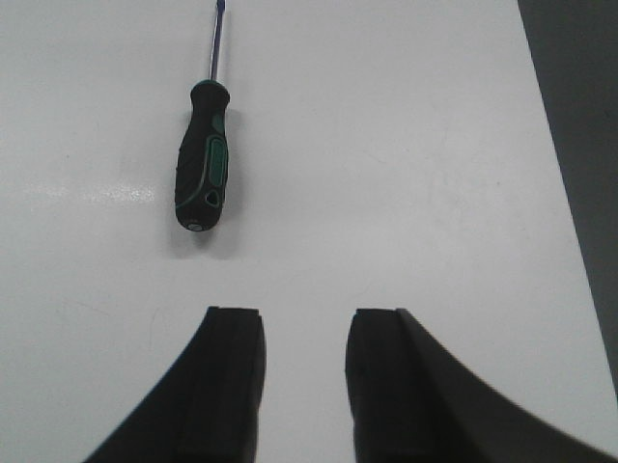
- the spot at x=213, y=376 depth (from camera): 92 millimetres
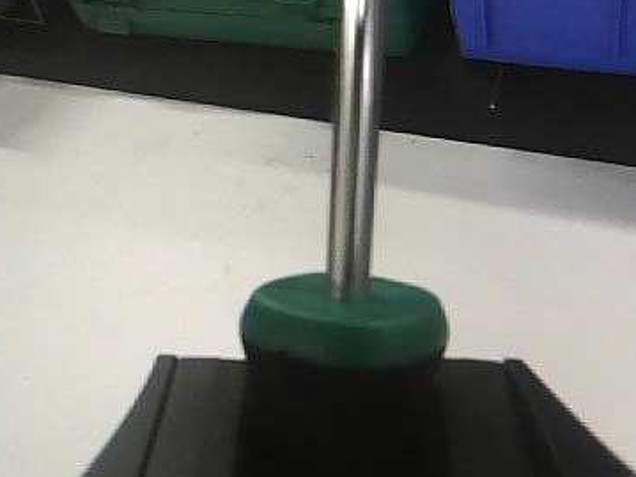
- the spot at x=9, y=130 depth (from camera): 820 millimetres
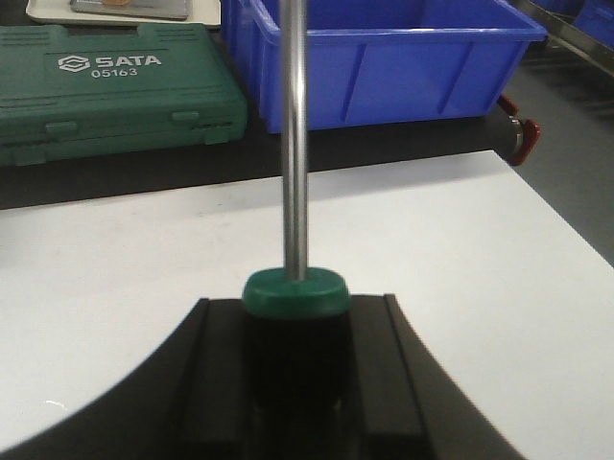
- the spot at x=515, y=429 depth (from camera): 498 millimetres
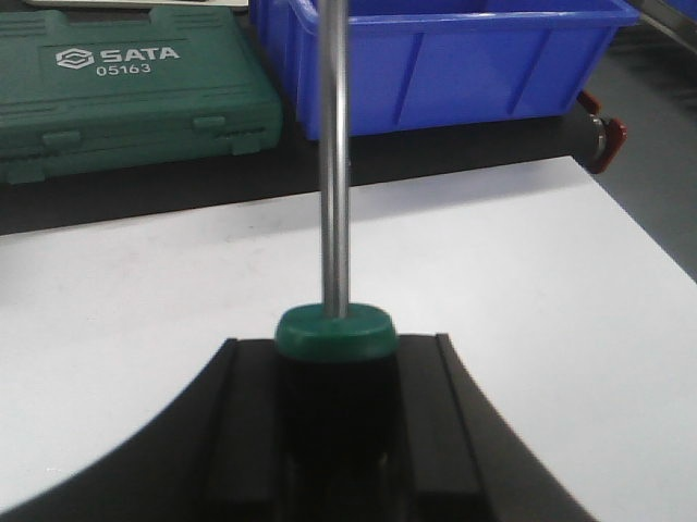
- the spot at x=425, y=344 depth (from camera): 111 millimetres
